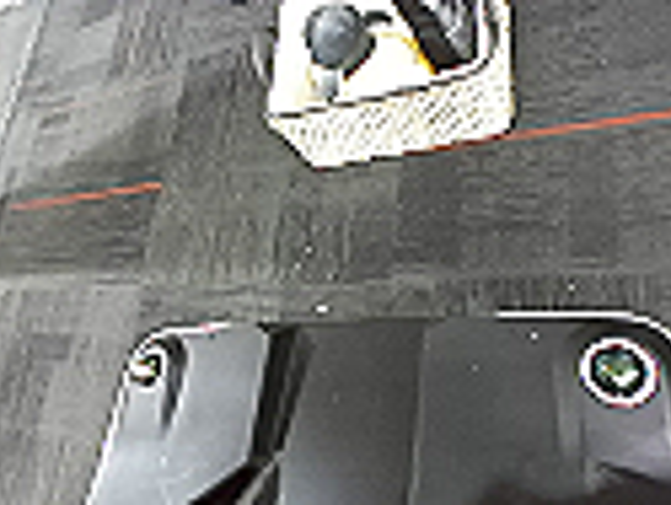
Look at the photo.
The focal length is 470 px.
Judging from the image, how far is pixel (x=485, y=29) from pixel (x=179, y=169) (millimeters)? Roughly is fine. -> About 780 millimeters
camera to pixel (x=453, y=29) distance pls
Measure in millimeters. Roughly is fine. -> About 712 millimeters
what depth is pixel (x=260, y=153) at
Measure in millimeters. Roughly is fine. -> About 1052 millimeters
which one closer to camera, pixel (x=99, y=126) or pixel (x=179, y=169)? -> Pixel (x=179, y=169)
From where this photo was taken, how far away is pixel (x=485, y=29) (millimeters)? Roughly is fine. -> About 667 millimeters
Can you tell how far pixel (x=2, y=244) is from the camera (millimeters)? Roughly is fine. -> About 1423 millimeters
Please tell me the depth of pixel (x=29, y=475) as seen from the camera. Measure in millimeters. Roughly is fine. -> About 1070 millimeters
